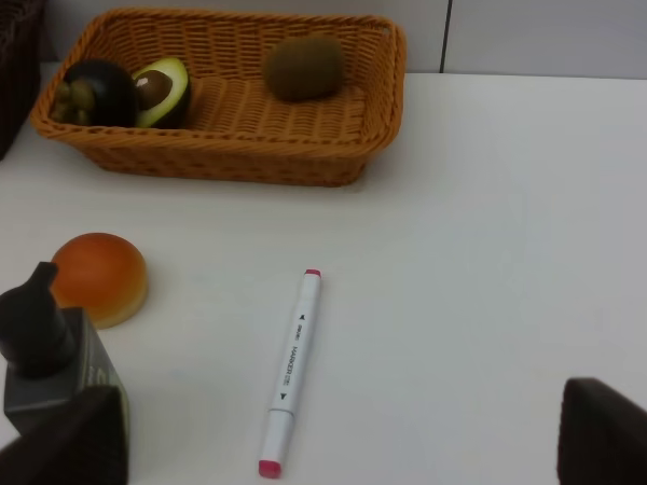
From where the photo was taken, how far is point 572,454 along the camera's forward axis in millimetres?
106

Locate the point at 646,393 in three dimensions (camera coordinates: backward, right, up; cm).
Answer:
(-41.9, 20.6, -9.7)

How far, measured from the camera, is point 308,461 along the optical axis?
15.43 inches

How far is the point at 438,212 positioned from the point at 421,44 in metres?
0.207

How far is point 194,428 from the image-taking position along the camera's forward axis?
408 mm

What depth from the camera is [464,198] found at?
54.4 cm

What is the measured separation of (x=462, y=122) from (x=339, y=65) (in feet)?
0.418

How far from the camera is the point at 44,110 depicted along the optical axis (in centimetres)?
52.3

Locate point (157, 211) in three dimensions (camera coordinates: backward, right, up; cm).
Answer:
(-54.1, -13.8, 2.6)

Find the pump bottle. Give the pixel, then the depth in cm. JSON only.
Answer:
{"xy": [43, 348], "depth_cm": 30.9}

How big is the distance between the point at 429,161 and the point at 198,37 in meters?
0.257

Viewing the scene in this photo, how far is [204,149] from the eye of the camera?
0.497 m

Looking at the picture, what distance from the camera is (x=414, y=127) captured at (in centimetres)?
61.1

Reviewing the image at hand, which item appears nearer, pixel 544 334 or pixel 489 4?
pixel 544 334

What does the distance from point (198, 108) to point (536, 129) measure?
0.319 meters

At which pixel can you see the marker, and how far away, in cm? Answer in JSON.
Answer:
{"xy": [291, 363], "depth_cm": 42.5}

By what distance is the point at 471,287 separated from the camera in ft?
1.576

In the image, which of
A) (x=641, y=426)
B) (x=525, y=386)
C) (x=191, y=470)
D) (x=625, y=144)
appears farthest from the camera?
(x=625, y=144)

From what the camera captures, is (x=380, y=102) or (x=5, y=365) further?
(x=380, y=102)
